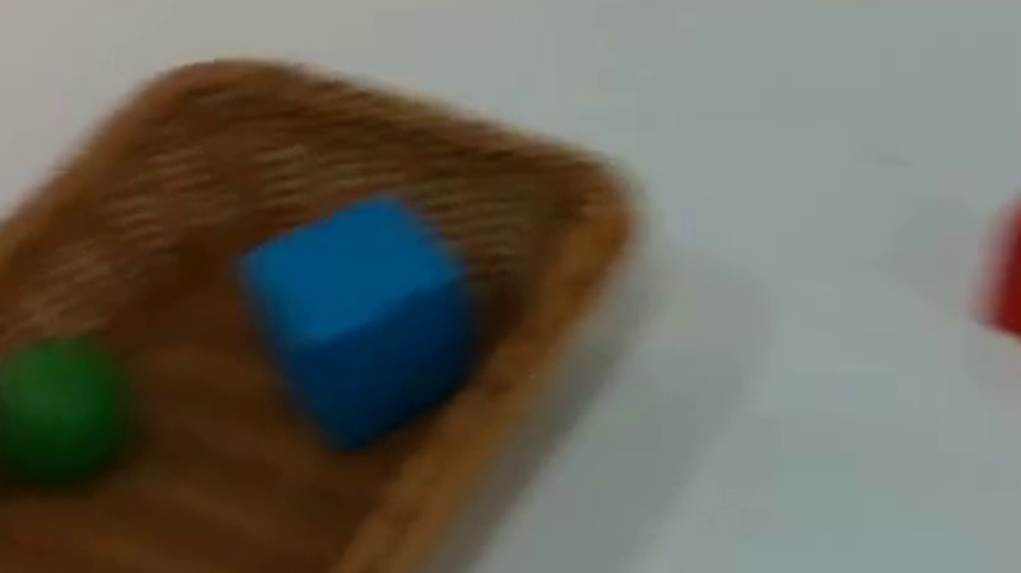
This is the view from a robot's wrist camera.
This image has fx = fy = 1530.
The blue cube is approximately six centimetres in width.
